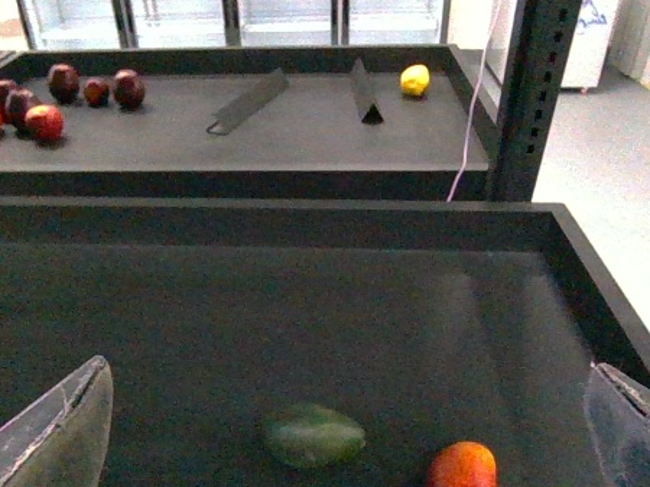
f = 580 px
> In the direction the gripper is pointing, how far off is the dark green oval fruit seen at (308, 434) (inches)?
11.6
